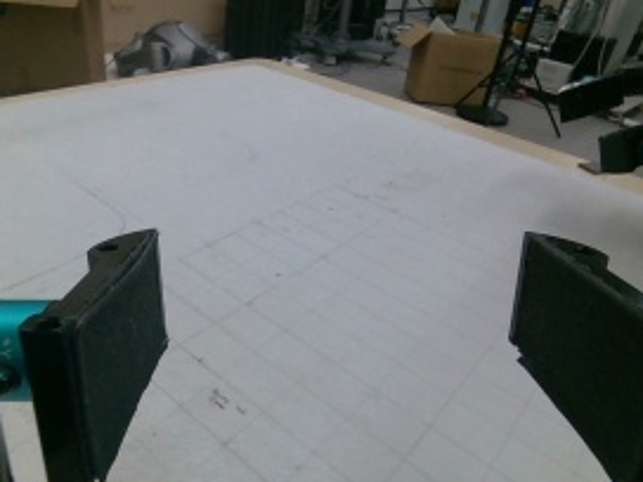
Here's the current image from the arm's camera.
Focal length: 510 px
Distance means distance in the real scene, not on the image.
Distance from pixel (x=244, y=320) to pixel (x=62, y=480)?

159 mm

Which of pixel (x=138, y=469) and pixel (x=381, y=421) is at the greater distance from the camera?

pixel (x=381, y=421)

Estimate how far from the lens pixel (x=62, y=480) is.

69 mm

How much farther into the scene does pixel (x=403, y=263) lie than pixel (x=244, y=320)?

59 mm

